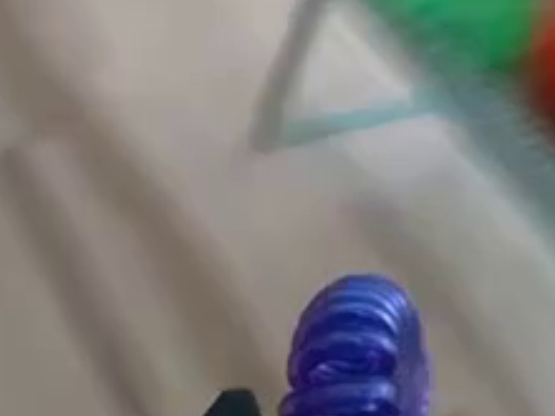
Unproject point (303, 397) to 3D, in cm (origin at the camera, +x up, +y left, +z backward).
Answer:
(-2.1, -0.3, -9.1)

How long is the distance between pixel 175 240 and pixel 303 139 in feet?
0.42

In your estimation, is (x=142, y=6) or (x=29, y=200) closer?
(x=29, y=200)

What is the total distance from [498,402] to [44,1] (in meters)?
0.39

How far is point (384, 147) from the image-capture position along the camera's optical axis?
0.55 meters

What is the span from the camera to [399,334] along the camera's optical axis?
9.5 centimetres

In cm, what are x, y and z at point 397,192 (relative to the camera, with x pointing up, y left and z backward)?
(0.9, -7.5, -52.5)

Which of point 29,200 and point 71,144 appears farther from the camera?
point 71,144

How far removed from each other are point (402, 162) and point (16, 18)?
0.886ft

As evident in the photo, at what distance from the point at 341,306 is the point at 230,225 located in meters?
0.37

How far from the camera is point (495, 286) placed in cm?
49.4

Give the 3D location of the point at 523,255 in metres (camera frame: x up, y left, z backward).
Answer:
(-0.031, -0.153, -0.519)

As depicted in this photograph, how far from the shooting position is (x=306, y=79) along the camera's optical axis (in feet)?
1.89

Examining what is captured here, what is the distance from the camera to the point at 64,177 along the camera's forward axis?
0.46 m

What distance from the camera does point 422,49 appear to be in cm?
39.2

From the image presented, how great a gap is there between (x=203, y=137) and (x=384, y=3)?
15.2cm

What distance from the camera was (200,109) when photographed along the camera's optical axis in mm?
525

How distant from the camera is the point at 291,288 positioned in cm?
45.1

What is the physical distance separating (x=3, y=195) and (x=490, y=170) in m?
0.32

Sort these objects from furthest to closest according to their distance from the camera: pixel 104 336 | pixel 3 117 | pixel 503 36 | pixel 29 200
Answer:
pixel 3 117, pixel 29 200, pixel 104 336, pixel 503 36

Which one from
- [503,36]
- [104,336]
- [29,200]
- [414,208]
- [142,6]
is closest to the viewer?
[503,36]

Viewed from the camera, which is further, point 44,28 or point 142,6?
point 142,6

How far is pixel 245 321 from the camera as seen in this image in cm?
42.8
